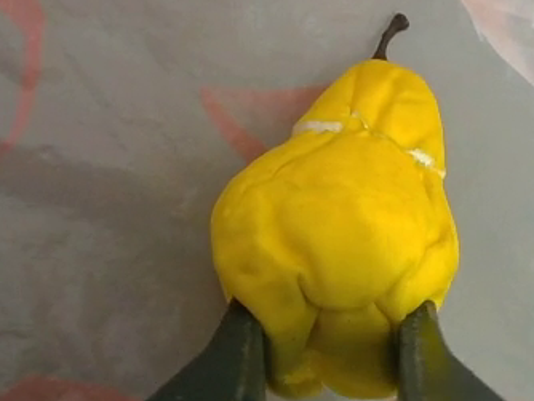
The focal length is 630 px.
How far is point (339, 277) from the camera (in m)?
0.114
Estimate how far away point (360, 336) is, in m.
0.119
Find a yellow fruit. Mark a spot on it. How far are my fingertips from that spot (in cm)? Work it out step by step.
Where the fingertips would meet: pixel (335, 311), depth ≈ 14.9 cm
Yellow fruit: pixel (339, 222), depth ≈ 11.6 cm
Ahead = object depth - fingertip depth = 11.6 - 14.9 = -3.3 cm
Right of the fingertips ≈ 0.1 cm
Down from the fingertips ≈ -2.1 cm
Straight-line distance = √(ahead² + right² + down²) = √((-3.3)² + 0.1² + (-2.1)²) = 3.9 cm
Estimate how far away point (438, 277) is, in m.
0.127
